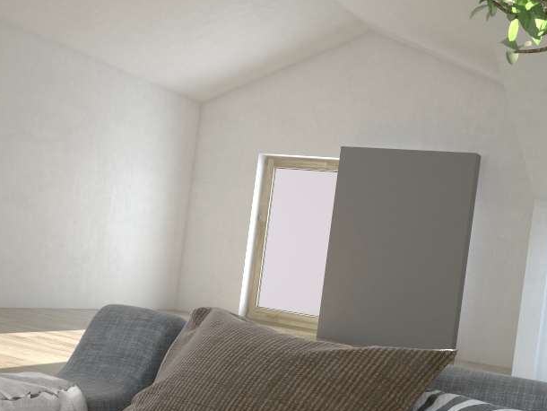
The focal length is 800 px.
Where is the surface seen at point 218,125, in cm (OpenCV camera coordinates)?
(-72, -105, 1060)

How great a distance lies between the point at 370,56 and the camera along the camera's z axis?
9.65 m

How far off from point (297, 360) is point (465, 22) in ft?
19.2

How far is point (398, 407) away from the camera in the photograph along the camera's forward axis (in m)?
1.17

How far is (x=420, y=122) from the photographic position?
9244 mm

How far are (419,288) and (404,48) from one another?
285 cm

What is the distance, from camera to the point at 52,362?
16.6ft

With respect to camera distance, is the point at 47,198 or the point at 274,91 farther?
the point at 274,91

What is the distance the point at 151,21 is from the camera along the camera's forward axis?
8427mm

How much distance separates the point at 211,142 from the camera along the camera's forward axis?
10.6 m

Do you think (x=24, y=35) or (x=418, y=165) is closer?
(x=24, y=35)

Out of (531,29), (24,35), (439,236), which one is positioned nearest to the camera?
(531,29)

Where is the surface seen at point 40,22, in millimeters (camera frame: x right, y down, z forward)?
(-2276, -1776, 8036)

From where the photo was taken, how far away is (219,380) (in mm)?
1242

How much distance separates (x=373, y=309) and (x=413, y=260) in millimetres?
718

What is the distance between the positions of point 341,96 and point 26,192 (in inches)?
152

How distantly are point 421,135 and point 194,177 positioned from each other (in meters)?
3.16

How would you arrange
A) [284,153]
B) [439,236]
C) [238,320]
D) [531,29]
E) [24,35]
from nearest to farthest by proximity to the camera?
1. [238,320]
2. [531,29]
3. [24,35]
4. [439,236]
5. [284,153]

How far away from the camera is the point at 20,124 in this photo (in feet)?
26.6

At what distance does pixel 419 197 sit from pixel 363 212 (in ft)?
2.21

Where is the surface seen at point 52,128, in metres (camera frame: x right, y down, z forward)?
(-2.31, -0.79, 8.49)

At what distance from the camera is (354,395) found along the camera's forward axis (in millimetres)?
1169

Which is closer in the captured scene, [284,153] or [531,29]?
[531,29]
